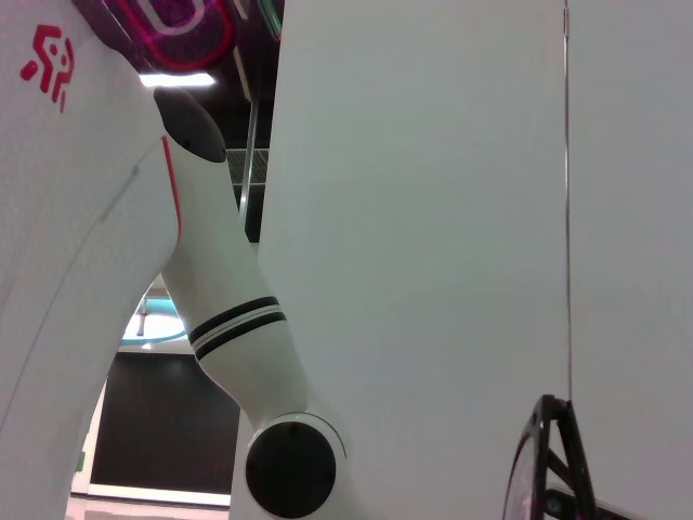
camera-to-spot at pixel column 370, row 326 distance	74.5cm
the spot at pixel column 60, row 340 or the spot at pixel column 597, row 338 in front	The spot at pixel column 60, row 340
the spot at pixel column 544, row 156 range from camera	77.4cm
the spot at pixel column 468, row 200/the red logo at column 49, row 60 farther from lens	The spot at pixel column 468, row 200
